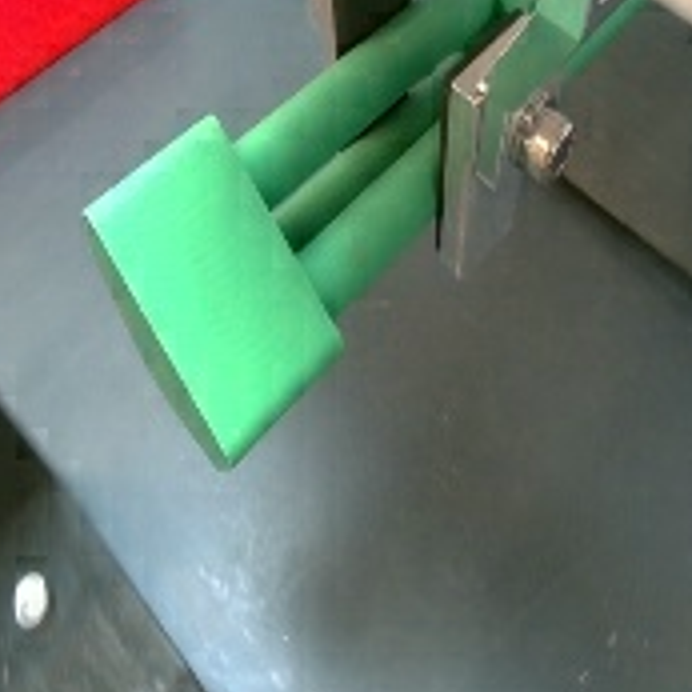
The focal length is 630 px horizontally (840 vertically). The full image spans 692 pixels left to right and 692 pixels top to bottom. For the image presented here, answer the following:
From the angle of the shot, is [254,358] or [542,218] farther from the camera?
[542,218]

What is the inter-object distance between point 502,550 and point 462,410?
1.61 inches

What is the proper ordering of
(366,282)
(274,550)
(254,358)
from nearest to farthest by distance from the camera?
(254,358) < (366,282) < (274,550)

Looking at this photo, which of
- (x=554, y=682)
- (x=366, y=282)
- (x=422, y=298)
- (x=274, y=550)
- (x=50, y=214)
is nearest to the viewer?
(x=366, y=282)

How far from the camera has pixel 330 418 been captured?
23.1cm

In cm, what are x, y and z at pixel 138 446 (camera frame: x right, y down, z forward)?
(-7.4, 2.7, 23.0)

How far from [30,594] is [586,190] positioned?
0.234 m

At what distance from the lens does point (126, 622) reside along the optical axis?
199 mm

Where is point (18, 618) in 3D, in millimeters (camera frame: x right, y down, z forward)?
(-97, 61, 195)

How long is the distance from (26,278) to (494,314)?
19.0 cm

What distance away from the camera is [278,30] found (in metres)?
0.319

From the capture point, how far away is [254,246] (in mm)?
108

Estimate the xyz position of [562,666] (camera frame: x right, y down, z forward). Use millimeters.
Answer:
(68, 75, 195)

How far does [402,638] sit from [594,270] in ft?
0.449

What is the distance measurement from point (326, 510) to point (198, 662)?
0.174 ft

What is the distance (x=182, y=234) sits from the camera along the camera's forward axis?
0.105 meters

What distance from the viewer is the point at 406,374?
0.780 feet

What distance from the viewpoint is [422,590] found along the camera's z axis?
20.6 centimetres

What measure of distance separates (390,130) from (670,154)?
0.160 m

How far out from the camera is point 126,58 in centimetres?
31.4

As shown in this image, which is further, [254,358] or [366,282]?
[366,282]

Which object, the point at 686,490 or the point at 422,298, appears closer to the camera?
the point at 686,490

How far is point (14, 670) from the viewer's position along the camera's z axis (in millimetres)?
195
